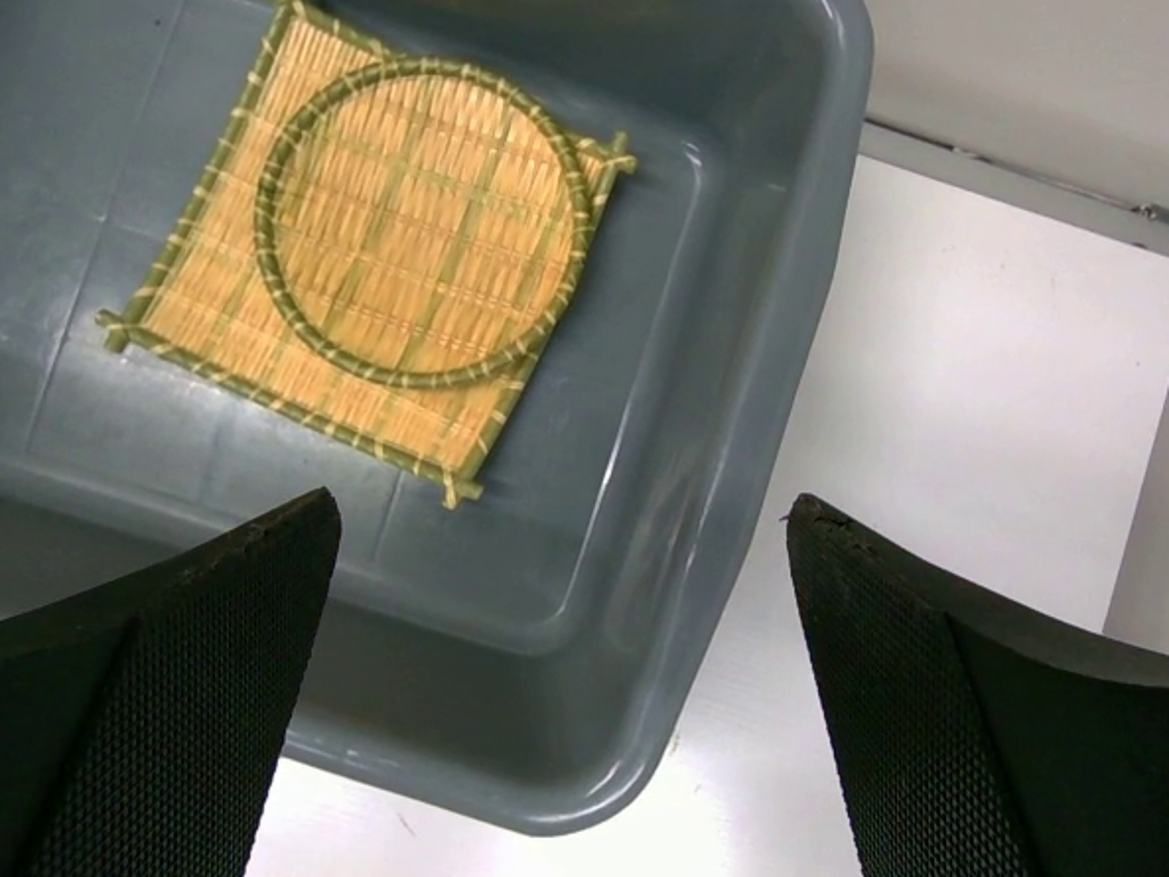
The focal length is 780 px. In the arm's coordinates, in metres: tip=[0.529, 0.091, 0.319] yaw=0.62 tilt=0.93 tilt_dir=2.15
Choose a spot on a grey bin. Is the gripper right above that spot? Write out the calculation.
Grey bin: pixel (515, 639)
Spot straight below the gripper: (554, 468)
Error right in the image ~ -0.021 m
Error up in the image ~ -0.096 m
Image right, in the arm's axes = (cos(yaw), sin(yaw)) = (cos(0.62), sin(0.62)) = (0.814, 0.581)
Image up, in the arm's axes = (-sin(yaw), cos(yaw)) = (-0.581, 0.814)
Move = error right * image right + error up * image up = -0.021 * (0.814, 0.581) + (-0.096) * (-0.581, 0.814) = (0.039, -0.090) m
Target = tip + move = (0.529, 0.091) + (0.039, -0.090) = (0.568, 0.001) m
Length of the move = sqrt(0.039**2 + (-0.090)**2) = 0.098 m
Lined up (within 0.02 m)? 0.098 >= 0.02, so no
